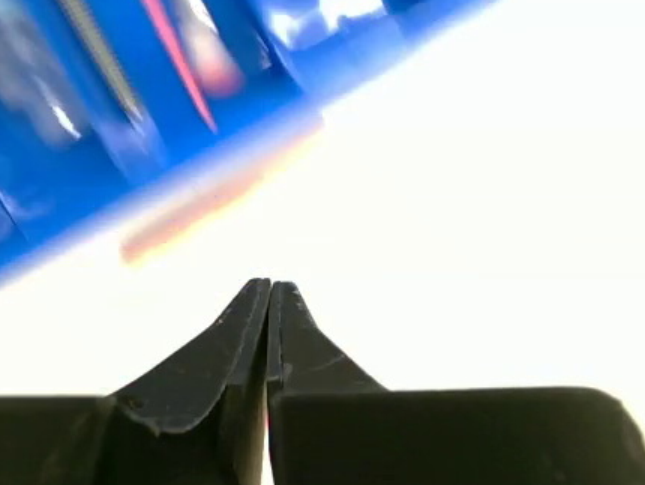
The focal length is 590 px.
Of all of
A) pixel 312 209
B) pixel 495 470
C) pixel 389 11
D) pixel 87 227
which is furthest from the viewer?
pixel 312 209

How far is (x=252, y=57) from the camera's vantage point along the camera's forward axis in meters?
0.287

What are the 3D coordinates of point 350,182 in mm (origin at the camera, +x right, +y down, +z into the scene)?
(15, -32, 314)

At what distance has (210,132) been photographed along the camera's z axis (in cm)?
29.1

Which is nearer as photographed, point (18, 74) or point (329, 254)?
point (18, 74)

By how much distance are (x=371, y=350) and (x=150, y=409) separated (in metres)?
0.274

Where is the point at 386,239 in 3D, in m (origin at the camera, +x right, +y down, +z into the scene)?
(0.034, -0.002, 0.323)

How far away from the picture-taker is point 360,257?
0.324 meters

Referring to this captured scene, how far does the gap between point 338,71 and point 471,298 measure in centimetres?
15.1

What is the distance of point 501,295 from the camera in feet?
1.102

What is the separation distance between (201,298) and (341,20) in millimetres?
163

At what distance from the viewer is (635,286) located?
0.341 metres

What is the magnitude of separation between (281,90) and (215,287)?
11.2cm

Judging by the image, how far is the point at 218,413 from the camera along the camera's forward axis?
0.069 meters

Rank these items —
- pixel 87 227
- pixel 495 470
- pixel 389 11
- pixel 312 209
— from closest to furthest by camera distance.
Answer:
pixel 495 470 → pixel 87 227 → pixel 389 11 → pixel 312 209

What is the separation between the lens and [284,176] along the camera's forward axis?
1.017 ft

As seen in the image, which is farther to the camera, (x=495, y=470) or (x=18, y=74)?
(x=18, y=74)

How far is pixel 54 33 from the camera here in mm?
249

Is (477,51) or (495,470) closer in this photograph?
(495,470)

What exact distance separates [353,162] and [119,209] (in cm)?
12.7

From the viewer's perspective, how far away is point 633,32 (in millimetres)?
309

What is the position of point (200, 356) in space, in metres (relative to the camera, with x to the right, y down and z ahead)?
(-0.020, 0.018, 0.093)

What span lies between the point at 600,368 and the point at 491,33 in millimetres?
202
